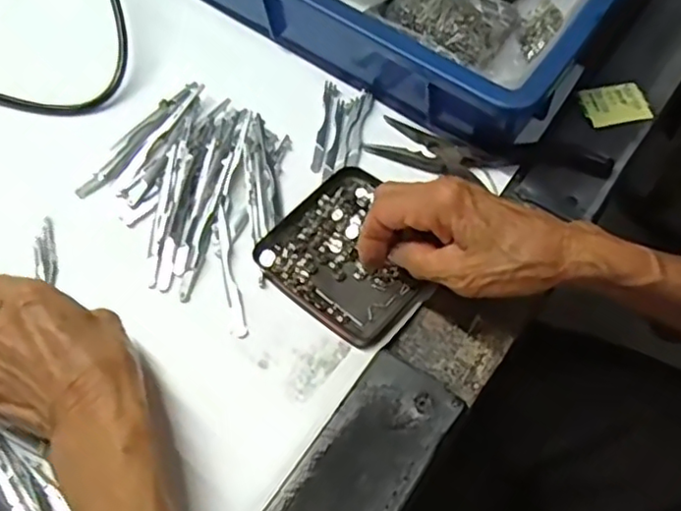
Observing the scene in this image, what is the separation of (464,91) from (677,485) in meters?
0.274

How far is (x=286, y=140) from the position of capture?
452mm

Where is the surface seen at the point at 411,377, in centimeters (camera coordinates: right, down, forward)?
(3.9, 6.7, 34.6)

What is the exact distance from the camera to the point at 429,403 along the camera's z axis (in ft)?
1.104

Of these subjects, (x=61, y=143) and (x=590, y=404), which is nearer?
(x=590, y=404)

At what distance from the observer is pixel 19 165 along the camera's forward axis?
1.513 ft

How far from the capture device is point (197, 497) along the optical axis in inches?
12.85

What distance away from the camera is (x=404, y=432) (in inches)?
12.96

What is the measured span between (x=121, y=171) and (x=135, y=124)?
4.7cm

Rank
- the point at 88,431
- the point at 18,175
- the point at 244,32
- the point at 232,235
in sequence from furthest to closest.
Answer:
the point at 244,32, the point at 18,175, the point at 232,235, the point at 88,431

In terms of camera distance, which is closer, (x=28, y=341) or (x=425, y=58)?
(x=28, y=341)

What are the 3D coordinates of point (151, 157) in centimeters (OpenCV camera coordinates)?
(-13.2, -6.9, 44.8)

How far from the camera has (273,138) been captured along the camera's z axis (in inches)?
17.97

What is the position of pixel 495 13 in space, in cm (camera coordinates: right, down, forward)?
(12.0, -18.8, 48.5)

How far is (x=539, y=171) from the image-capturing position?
422 millimetres

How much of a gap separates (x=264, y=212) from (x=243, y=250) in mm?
30

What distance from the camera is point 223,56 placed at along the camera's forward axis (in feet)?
1.651

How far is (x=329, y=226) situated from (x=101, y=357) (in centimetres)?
16.0

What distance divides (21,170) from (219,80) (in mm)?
157

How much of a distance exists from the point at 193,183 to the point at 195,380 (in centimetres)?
13.7

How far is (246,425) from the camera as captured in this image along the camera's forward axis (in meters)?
0.345

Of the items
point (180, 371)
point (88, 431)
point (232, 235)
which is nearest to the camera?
point (88, 431)

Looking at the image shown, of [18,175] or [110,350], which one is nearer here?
[110,350]
